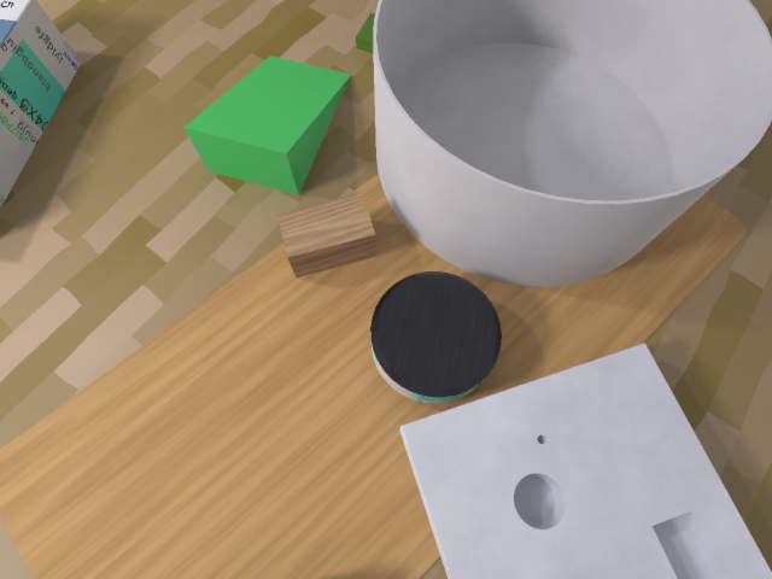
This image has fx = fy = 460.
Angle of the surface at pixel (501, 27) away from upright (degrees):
0
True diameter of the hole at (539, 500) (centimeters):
2.9
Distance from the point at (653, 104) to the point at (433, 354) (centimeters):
30.1
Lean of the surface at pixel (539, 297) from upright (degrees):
90
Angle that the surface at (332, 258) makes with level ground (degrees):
90
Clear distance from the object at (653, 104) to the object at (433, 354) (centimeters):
2.1
